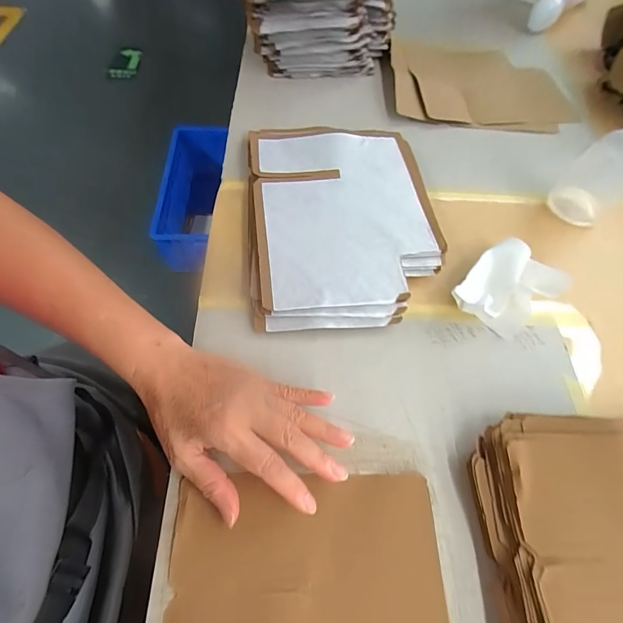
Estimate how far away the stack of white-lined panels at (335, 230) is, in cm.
40.8
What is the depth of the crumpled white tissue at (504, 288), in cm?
36.8
